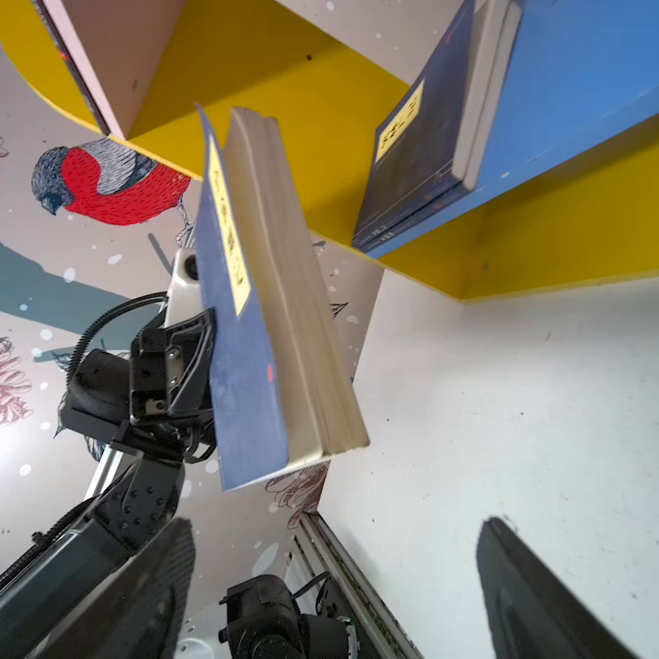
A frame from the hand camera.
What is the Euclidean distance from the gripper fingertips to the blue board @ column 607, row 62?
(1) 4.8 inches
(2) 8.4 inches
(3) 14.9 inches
2
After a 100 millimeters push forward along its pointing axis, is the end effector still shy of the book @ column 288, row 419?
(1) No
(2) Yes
1
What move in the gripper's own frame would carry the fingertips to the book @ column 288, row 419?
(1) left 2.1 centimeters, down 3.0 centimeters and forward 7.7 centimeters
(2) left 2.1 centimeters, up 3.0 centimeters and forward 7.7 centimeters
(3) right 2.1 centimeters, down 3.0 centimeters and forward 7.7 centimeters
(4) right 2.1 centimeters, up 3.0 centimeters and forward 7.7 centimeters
1
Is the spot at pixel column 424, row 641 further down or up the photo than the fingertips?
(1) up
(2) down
2
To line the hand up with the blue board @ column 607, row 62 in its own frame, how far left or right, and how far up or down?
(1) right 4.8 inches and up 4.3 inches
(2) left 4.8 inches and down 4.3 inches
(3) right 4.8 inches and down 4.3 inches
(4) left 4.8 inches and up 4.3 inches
1
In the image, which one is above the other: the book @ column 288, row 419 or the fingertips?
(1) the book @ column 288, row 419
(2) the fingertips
1
